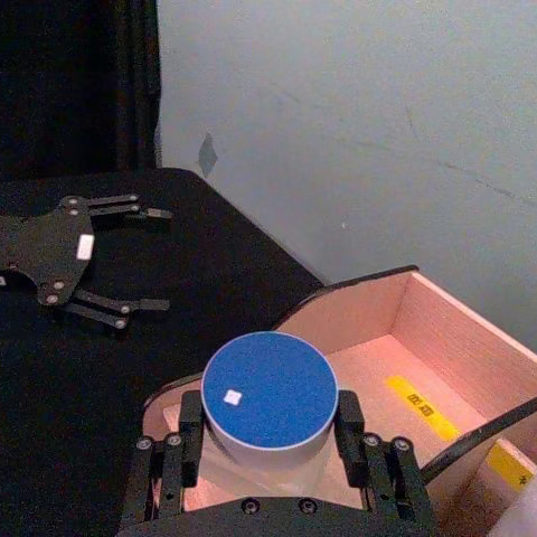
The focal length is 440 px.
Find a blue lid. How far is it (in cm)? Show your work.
Position in the image: (270, 394)
Edges: (201, 390), (337, 390)
Apparent size = 337 - 201 = 136 px
True size ~ 4.6 cm
Depth = focal length * true size / apparent size = 440 * 4.6 / 136 = 14.9 cm
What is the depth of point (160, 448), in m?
0.137
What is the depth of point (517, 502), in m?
0.147
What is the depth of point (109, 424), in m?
0.330
